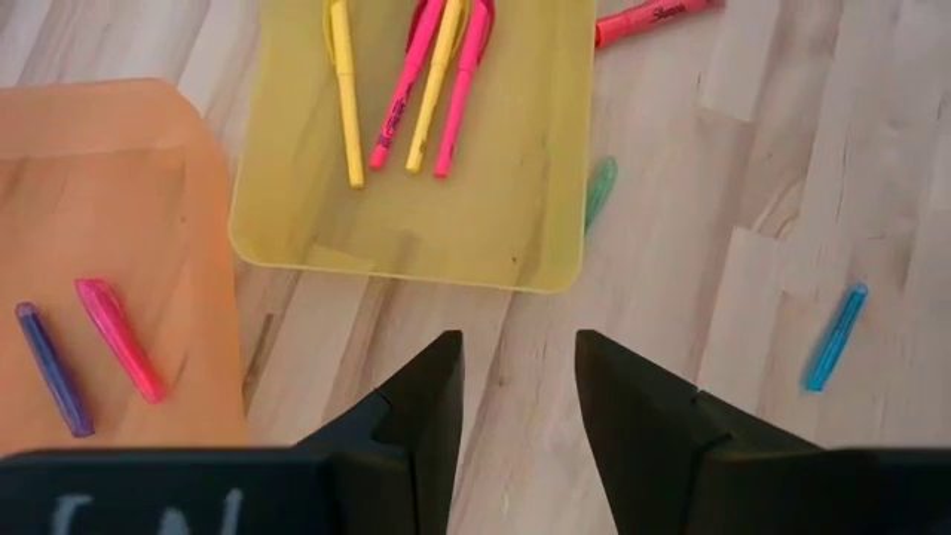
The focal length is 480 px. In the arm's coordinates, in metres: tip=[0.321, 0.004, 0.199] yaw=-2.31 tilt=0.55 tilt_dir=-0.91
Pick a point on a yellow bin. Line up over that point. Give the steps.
Yellow bin: at (448, 223)
Spot straight below the gripper: (465, 362)
Offset right in the picture ≈ -0.012 m
Offset up in the picture ≈ 0.092 m
Picture right, in the arm's axes = (cos(yaw), sin(yaw)) = (cos(-2.31), sin(-2.31)) = (-0.674, -0.739)
Picture up, in the arm's axes = (-sin(yaw), cos(yaw)) = (0.739, -0.674)
Move = offset right × picture right + offset up × picture up = -0.012 × (-0.674, -0.739) + 0.092 × (0.739, -0.674) = (0.076, -0.053) m
New position = tip + move = (0.321, 0.004) + (0.076, -0.053) = (0.397, -0.049) m
Distance to move = √(0.076² + (-0.053)²) = 0.093 m
Lined up before moving (within 0.02 m)? 0.093 ≥ 0.02, so no
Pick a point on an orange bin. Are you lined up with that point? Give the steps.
Orange bin: at (121, 179)
Spot straight below the gripper: (465, 362)
Offset right in the picture ≈ -0.222 m
Offset up in the picture ≈ 0.116 m
Picture right, in the arm's axes = (cos(yaw), sin(yaw)) = (cos(-2.31), sin(-2.31)) = (-0.674, -0.739)
Picture up, in the arm's axes = (-sin(yaw), cos(yaw)) = (0.739, -0.674)
Move = offset right × picture right + offset up × picture up = -0.222 × (-0.674, -0.739) + 0.116 × (0.739, -0.674) = (0.235, 0.086) m
New position = tip + move = (0.321, 0.004) + (0.235, 0.086) = (0.556, 0.090) m
Distance to move = √(0.235² + 0.086²) = 0.250 m
Lined up (within 0.02 m)? 0.250 ≥ 0.02, so no
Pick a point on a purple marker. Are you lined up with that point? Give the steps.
Purple marker: at (52, 373)
Spot straight below the gripper: (465, 362)
Offset right in the picture ≈ -0.244 m
Offset up in the picture ≈ -0.006 m
Picture right, in the arm's axes = (cos(yaw), sin(yaw)) = (cos(-2.31), sin(-2.31)) = (-0.674, -0.739)
Picture up, in the arm's axes = (-sin(yaw), cos(yaw)) = (0.739, -0.674)
Move = offset right × picture right + offset up × picture up = -0.244 × (-0.674, -0.739) + (-0.006) × (0.739, -0.674) = (0.160, 0.184) m
New position = tip + move = (0.321, 0.004) + (0.160, 0.184) = (0.481, 0.188) m
Distance to move = √(0.160² + 0.184²) = 0.244 m
Lined up (within 0.02 m)? 0.244 ≥ 0.02, so no
